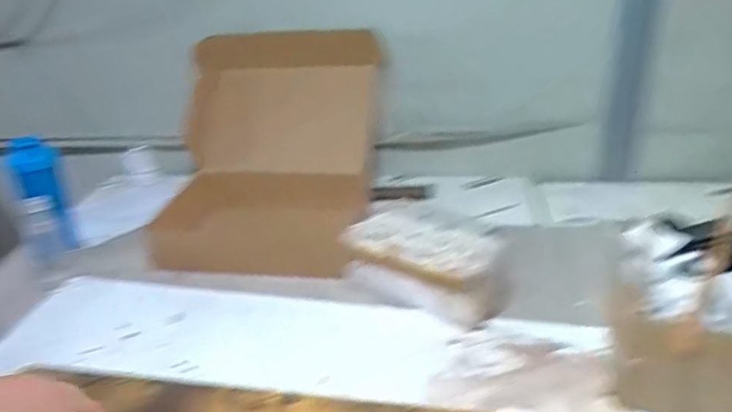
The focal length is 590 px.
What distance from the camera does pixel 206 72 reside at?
1.361m

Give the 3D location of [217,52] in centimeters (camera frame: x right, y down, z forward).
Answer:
(-33.7, -34.5, 131.2)

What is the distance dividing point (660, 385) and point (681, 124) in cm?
76.6

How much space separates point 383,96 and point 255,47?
0.306 m

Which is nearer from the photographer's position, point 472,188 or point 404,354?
point 404,354

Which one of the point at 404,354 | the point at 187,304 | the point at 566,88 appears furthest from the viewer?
the point at 566,88

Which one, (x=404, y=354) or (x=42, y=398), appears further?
(x=404, y=354)

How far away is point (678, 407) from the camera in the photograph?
68.6 cm

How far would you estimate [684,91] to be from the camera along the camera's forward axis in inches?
49.33

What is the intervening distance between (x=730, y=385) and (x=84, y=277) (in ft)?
3.202

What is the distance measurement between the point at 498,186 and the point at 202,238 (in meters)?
0.680

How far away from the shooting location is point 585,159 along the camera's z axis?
4.409 feet

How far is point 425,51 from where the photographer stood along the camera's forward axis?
131.7 centimetres

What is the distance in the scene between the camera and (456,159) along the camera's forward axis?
139.6 cm

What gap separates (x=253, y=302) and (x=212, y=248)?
341 millimetres

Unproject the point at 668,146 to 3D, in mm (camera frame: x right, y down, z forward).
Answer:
(626, -124, 1298)

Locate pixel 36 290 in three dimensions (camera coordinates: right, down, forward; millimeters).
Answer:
(-590, 151, 1010)

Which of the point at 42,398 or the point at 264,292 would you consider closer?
the point at 42,398

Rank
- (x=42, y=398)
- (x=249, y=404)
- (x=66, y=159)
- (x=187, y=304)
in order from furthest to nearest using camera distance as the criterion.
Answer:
(x=66, y=159) → (x=187, y=304) → (x=249, y=404) → (x=42, y=398)

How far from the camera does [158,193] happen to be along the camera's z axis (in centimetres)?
145.1

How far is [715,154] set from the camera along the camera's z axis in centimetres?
128.4

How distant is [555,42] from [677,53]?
0.227 m

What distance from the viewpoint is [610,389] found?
2.406 ft
